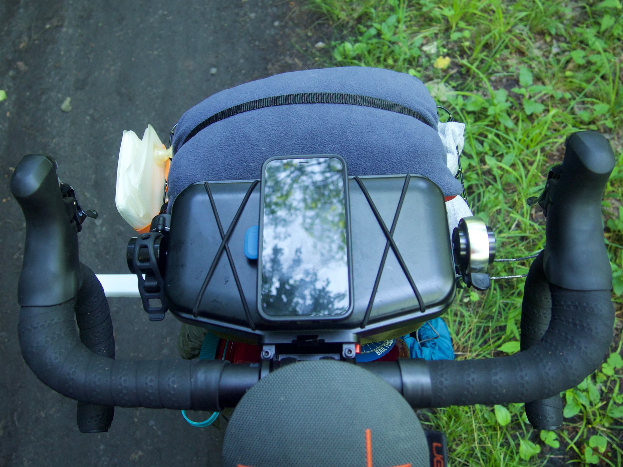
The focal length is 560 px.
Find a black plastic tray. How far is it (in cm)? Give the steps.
Location: (366, 262)
Opposite edges: (167, 267), (451, 257)
Size in the image = √((451 − 167)² + (267 − 257)²) = 284 px
True size ≈ 24.7 cm
Depth = focal length × true size ÷ size in the image = 560 × 24.7 ÷ 284 = 48.7 cm
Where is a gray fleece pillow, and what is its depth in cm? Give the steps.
Location: (305, 126)
Opposite edges: (175, 134), (437, 121)
Size in the image = √((437 − 175)² + (134 − 121)²) = 262 px
True size ≈ 27.7 cm
Depth = focal length × true size ÷ size in the image = 560 × 27.7 ÷ 262 = 59.2 cm
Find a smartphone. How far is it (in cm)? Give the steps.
Location: (304, 239)
Opposite edges: (304, 156), (304, 318)
Size in the image = 318 − 156 = 162 px
True size ≈ 13.0 cm
Depth = focal length × true size ÷ size in the image = 560 × 13.0 ÷ 162 = 44.9 cm
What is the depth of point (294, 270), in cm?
44.3
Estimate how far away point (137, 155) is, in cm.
71.6
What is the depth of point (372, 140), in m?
0.571
